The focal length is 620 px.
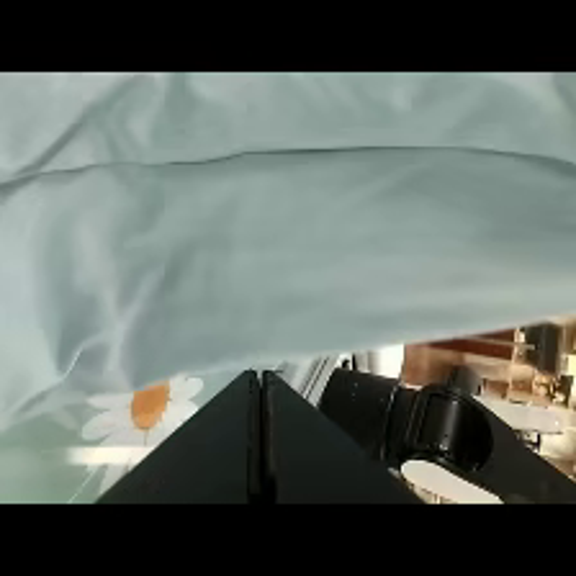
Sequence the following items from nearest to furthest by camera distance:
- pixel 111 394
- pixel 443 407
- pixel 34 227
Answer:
pixel 34 227, pixel 111 394, pixel 443 407

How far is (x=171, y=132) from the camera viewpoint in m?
0.360

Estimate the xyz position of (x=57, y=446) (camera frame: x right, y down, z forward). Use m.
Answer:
(-0.104, 0.073, 0.306)

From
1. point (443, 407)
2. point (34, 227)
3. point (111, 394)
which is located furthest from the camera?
point (443, 407)

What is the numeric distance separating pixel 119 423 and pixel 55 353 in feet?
0.236

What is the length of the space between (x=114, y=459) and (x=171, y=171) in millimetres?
170

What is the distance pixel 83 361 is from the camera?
1.037 ft

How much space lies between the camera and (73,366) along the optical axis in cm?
30.9

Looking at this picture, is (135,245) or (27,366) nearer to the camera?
(27,366)

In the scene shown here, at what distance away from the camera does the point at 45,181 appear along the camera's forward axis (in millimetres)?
278

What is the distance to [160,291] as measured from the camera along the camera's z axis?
37.3cm

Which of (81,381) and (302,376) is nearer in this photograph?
(81,381)

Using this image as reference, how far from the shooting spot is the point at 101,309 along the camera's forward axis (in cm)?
32.4

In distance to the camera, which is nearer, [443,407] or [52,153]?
[52,153]

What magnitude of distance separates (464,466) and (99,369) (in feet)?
1.228

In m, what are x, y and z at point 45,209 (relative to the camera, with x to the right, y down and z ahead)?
(-0.101, -0.040, 0.280)

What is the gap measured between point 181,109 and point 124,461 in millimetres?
210

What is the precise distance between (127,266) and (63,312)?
0.173 feet

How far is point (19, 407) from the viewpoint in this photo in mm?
280

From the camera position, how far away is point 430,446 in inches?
22.35

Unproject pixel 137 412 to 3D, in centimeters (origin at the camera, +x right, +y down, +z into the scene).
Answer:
(-7.7, 6.8, 36.5)

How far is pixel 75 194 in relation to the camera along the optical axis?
11.68 inches

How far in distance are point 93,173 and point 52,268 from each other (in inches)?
2.09
